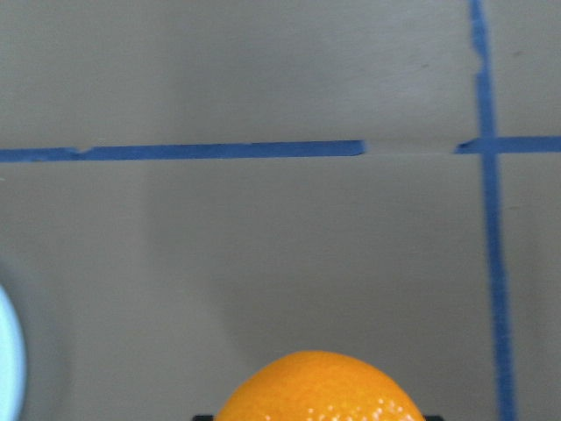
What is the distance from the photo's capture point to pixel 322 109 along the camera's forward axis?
0.858 ft

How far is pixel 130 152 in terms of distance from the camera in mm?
276

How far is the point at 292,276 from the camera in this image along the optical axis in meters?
0.251

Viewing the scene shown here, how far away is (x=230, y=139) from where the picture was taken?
268 millimetres

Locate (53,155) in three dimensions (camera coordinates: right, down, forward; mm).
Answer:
(-160, -38, 284)

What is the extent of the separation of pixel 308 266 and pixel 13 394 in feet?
0.667

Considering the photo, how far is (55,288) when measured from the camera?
0.270 metres

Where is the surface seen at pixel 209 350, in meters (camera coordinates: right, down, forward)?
(-0.045, 0.088, 0.252)

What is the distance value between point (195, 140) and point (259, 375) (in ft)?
0.537

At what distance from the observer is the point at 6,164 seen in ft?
0.946

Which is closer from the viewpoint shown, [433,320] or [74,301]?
[433,320]

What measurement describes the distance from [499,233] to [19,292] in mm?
309

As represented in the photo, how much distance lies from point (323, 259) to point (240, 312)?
62mm

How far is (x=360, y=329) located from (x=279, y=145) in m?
0.125

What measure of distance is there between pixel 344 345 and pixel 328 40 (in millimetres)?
194

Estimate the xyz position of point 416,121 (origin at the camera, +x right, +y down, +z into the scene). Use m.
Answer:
(0.084, -0.054, 0.252)

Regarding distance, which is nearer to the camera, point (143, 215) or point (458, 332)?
point (458, 332)

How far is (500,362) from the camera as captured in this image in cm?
22.9

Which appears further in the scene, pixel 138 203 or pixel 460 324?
pixel 138 203

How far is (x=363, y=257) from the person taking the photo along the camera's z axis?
0.808ft

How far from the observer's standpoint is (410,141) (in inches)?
9.86
